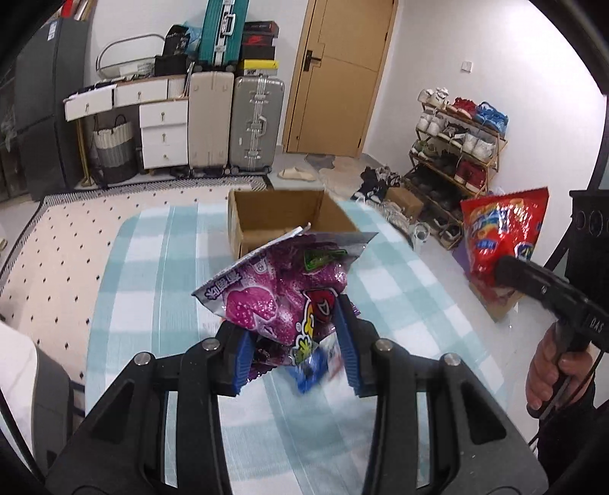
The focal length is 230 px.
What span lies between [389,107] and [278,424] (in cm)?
360.8

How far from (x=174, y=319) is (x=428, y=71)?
3306 millimetres

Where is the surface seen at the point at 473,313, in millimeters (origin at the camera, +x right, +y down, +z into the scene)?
(1323, 550, 1327)

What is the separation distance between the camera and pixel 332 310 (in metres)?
0.114

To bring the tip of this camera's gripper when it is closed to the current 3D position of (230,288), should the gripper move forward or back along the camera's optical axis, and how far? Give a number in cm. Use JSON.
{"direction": "back", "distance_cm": 3.9}

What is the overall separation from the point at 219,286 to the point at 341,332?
5.6cm

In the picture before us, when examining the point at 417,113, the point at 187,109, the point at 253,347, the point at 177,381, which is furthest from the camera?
the point at 417,113

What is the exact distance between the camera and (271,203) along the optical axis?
1.988ft

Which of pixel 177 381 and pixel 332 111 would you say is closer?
pixel 177 381

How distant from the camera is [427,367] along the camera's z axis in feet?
0.213

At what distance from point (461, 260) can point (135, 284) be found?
224.7 cm

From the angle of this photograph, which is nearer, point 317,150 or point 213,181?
point 213,181

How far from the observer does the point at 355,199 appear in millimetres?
2202

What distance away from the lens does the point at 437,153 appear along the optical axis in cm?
194.5

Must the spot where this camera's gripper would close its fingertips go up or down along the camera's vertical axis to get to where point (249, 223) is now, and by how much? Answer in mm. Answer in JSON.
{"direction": "up", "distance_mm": 80}

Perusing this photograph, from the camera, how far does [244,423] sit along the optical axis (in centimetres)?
26.1

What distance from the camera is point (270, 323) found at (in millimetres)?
95

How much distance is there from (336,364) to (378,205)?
1903 millimetres

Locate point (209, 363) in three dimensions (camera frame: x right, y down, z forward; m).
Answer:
(-0.030, 0.042, 0.068)

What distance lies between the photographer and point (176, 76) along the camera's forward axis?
4.767 ft

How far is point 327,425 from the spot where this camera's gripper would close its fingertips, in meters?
0.293

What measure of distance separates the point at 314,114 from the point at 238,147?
4.241ft

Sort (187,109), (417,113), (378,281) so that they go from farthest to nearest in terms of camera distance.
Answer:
(417,113) → (187,109) → (378,281)

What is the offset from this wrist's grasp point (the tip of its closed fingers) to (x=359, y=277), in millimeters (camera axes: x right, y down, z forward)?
(152, 55, 428)

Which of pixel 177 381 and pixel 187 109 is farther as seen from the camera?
pixel 187 109

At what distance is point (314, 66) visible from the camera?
2.285 meters

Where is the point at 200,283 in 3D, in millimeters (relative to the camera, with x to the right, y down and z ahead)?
(-202, 90, 452)
